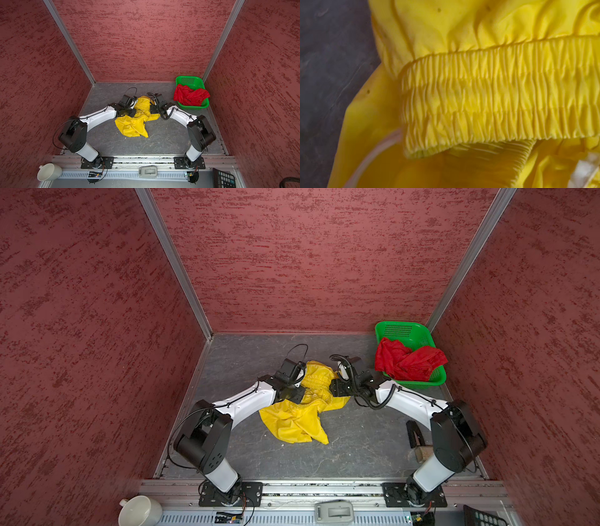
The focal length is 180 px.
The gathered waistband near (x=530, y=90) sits 7.1 cm from the camera.
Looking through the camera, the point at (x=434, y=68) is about 8.2 cm away.
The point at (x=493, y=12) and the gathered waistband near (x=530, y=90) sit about 3.4 cm from each other.
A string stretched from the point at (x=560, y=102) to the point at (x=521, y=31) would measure 3.1 cm.
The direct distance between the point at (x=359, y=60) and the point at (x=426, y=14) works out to 13.1 cm.
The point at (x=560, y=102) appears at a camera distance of 6.8 cm.
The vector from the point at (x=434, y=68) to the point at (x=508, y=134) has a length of 4.1 cm.
